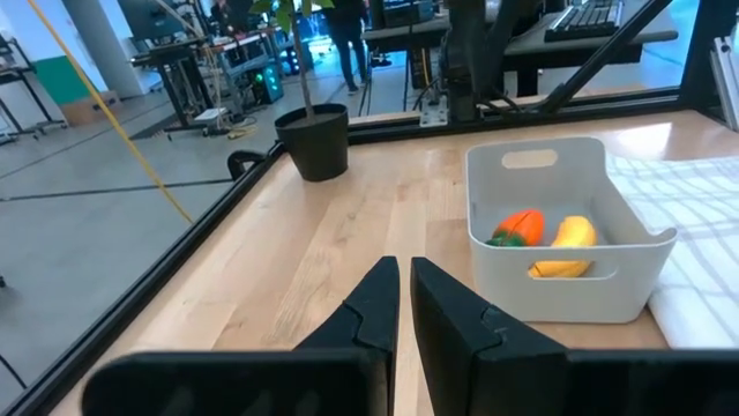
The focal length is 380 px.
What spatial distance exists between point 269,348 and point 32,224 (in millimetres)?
3525

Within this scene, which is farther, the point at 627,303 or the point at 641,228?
the point at 641,228

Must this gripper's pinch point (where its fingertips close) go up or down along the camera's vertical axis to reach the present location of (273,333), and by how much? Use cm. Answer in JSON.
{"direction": "down", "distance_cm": 9.1}

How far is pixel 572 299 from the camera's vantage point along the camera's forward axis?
0.26 meters

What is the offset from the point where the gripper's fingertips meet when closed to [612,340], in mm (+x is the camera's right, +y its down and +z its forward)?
(164, 74, 159)

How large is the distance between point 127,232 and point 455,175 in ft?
8.34

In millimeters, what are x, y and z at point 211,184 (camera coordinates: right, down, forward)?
(-1198, -207, 2780)

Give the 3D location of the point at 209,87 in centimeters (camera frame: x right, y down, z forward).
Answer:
(-186.8, -142.9, 426.2)

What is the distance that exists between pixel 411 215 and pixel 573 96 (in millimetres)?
431

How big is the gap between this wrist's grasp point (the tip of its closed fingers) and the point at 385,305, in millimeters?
35

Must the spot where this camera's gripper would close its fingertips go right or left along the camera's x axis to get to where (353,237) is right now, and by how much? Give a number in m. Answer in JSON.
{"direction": "left", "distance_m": 0.032}

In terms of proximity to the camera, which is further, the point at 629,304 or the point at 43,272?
the point at 43,272

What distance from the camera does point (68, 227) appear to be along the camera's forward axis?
8.704 ft

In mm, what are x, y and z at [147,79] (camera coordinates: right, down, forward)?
(-3247, -1914, 5340)

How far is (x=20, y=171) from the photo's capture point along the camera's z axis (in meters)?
3.98

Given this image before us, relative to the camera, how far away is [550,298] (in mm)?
262

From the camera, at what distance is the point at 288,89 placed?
4975 mm

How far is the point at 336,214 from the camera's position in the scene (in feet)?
1.65

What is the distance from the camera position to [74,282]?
6.569 ft

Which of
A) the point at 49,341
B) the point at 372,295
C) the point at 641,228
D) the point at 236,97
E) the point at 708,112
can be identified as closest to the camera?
the point at 372,295

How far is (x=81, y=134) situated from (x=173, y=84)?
7.882 feet

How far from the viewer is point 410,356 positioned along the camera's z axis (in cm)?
28.8

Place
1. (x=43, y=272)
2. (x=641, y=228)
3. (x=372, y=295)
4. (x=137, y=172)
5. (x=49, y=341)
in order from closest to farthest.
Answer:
(x=372, y=295) < (x=641, y=228) < (x=49, y=341) < (x=43, y=272) < (x=137, y=172)

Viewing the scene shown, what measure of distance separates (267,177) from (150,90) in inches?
235.36

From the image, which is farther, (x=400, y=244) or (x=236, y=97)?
(x=236, y=97)

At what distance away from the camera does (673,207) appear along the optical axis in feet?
1.17

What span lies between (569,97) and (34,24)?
6591 millimetres
